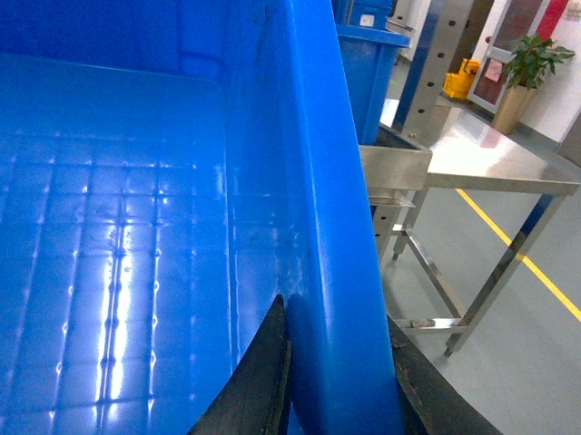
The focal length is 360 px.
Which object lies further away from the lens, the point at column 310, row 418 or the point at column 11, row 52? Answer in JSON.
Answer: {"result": "point at column 11, row 52"}
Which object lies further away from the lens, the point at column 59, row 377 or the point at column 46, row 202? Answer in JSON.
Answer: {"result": "point at column 46, row 202"}
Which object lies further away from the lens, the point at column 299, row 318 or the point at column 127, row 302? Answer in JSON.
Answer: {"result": "point at column 127, row 302"}
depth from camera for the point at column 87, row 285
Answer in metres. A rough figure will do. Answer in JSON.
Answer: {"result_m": 0.21}
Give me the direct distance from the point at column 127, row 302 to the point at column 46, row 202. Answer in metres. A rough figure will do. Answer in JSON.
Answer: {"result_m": 0.08}
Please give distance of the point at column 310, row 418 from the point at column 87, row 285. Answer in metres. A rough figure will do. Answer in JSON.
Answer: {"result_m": 0.19}
